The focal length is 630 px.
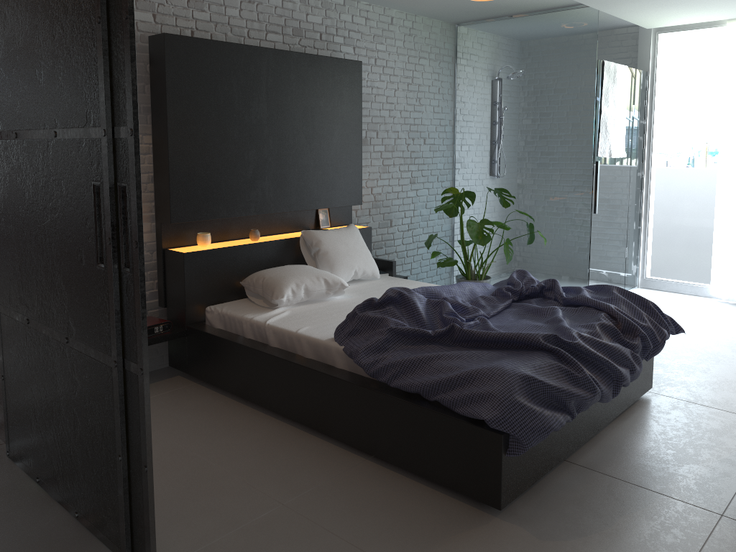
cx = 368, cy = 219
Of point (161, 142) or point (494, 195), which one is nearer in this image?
point (161, 142)

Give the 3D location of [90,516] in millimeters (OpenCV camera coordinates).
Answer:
(-1003, 1072, 2291)

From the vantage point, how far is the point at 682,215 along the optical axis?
603 cm

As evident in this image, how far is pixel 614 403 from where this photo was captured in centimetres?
318

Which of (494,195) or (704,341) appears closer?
(704,341)

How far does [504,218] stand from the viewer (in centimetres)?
590

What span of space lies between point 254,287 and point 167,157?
0.94 meters

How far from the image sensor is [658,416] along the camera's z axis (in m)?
3.30

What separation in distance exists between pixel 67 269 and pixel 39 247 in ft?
0.82

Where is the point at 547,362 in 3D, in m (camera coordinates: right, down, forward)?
(0.74, 0.59, 2.60)

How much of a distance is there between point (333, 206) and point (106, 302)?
281 cm

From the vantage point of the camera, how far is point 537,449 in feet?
8.44

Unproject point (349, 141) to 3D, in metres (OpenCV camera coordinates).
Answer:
(-0.14, -0.59, 4.85)

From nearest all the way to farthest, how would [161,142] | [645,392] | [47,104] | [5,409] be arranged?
[47,104]
[5,409]
[645,392]
[161,142]

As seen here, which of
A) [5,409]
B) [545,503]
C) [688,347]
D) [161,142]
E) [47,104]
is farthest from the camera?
[688,347]

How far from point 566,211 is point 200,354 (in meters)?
3.34

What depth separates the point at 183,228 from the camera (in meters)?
3.97

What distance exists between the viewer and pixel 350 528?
233cm

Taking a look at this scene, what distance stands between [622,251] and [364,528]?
441cm

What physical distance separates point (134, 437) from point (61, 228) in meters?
0.77

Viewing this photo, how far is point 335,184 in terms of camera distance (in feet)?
15.7

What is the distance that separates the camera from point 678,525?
2355 mm
